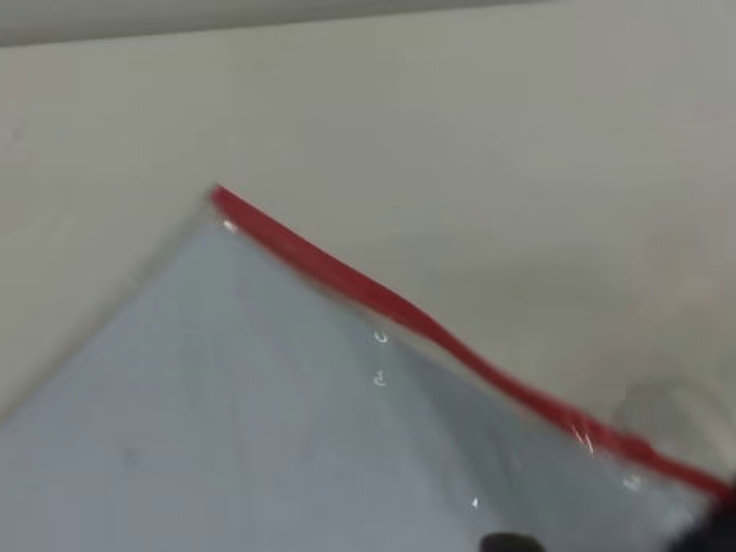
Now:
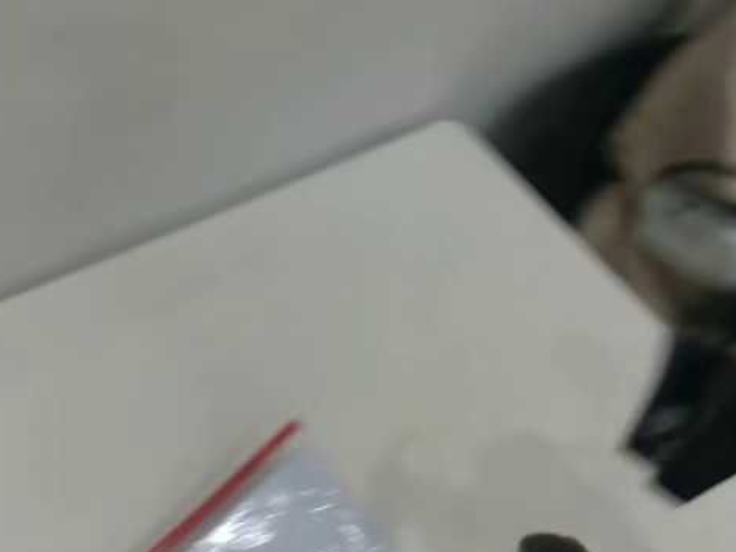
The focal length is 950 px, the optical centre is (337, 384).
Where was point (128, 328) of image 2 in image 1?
[427, 85]
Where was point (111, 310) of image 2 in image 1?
[410, 59]
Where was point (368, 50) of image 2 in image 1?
out of view
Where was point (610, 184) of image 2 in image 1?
out of view
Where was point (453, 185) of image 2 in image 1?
out of view
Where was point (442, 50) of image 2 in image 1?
out of view
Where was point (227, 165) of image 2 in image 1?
out of view
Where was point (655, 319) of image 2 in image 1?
out of view
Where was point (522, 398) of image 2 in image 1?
out of view
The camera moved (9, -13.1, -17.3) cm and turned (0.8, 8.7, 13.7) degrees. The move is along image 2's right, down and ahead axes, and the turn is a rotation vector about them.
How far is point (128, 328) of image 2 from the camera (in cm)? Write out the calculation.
Match in image 1: (427, 85)
Lens distortion: small
Corrected for the turn = (427, 85) rotated by (-0.8, -8.7, -13.7) degrees = (212, 103)
Parallax in y = 103 - 328 = -225 px
Pixels from centre = 103 - 384 = -281 px
Depth = (focal length · move down - pixels from centre · move ahead) / parallax = (950 · (-13.1) - (-281) · (-17.3)) / (-225) = (-12445 - 4861.3) / (-225) = -17306.3 / (-225) = 76.9 cm
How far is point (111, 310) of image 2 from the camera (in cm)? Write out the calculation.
Match in image 1: (410, 59)
Lens distortion: small
Corrected for the turn = (410, 59) rotated by (-0.8, -8.7, -13.7) degrees = (189, 81)
Parallax in y = 81 - 310 = -229 px
Pixels from centre = 81 - 384 = -303 px
Depth = (focal length · move down - pixels from centre · move ahead) / parallax = (950 · (-13.1) - (-303) · (-17.3)) / (-229) = (-12445 - 5241.9) / (-229) = -17686.9 / (-229) = 77.2 cm
